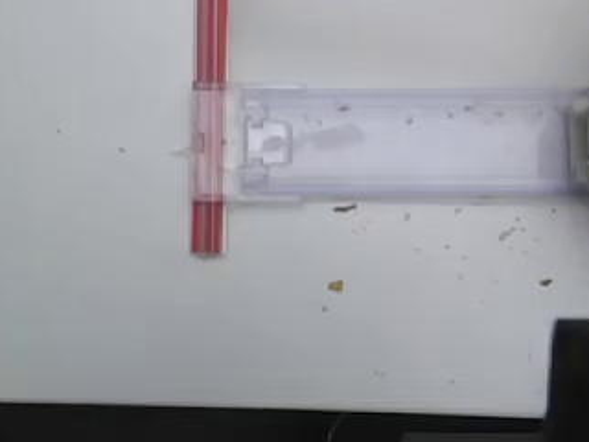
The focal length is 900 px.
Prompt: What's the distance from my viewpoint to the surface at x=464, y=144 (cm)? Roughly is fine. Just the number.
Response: 29

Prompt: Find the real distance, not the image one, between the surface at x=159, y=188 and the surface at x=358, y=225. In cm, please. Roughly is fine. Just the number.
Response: 7

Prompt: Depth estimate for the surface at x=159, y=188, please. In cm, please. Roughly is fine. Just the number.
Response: 29

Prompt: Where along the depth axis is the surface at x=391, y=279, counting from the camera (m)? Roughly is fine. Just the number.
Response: 0.29

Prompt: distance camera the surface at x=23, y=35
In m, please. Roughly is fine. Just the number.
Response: 0.30

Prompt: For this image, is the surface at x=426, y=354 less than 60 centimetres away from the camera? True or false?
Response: true

